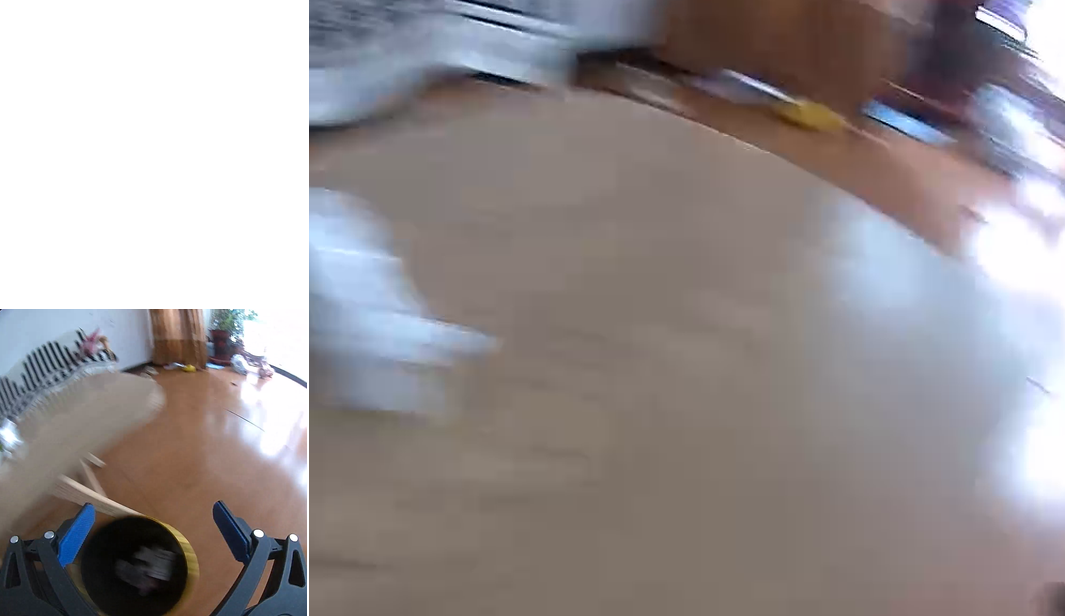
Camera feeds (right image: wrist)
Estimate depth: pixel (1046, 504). Around 276 mm.
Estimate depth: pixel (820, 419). Around 297 mm.
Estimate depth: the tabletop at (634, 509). Around 241 mm.
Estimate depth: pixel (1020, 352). Around 377 mm.
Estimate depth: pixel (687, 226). Around 426 mm.
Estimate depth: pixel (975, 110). Around 2107 mm.
